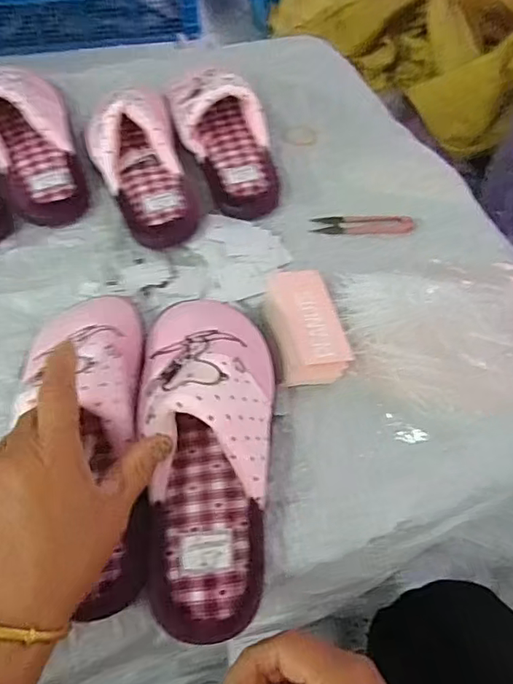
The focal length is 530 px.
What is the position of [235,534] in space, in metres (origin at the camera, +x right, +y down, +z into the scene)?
(-0.014, 0.128, 0.353)

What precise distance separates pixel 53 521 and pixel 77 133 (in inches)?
18.54

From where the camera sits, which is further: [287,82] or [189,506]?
[287,82]

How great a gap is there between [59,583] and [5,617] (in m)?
0.027

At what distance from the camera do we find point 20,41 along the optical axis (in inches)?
60.92

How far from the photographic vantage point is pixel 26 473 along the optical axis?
280 millimetres

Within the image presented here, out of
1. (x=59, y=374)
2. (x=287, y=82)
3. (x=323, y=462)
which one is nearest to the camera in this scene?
(x=59, y=374)

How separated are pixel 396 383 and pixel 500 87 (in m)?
0.846

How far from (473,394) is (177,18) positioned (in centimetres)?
164.5

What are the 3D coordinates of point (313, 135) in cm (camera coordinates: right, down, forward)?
(6.7, -24.1, 61.8)

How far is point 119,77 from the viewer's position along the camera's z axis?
676mm

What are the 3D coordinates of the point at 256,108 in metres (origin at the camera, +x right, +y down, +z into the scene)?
(0.000, -0.248, 0.559)

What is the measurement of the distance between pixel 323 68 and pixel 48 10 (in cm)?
123.8

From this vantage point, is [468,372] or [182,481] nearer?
[182,481]

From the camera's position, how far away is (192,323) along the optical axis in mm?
411

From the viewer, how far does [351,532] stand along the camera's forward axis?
1.263 feet

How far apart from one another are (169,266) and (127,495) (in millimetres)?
253

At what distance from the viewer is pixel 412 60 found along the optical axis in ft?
3.777

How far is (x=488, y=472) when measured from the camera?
1.337ft

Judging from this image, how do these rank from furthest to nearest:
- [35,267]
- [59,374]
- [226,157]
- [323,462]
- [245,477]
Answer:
[226,157], [35,267], [323,462], [245,477], [59,374]

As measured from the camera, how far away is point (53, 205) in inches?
21.43

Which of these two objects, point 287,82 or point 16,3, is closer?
point 287,82

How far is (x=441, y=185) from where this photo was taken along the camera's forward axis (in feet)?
1.887
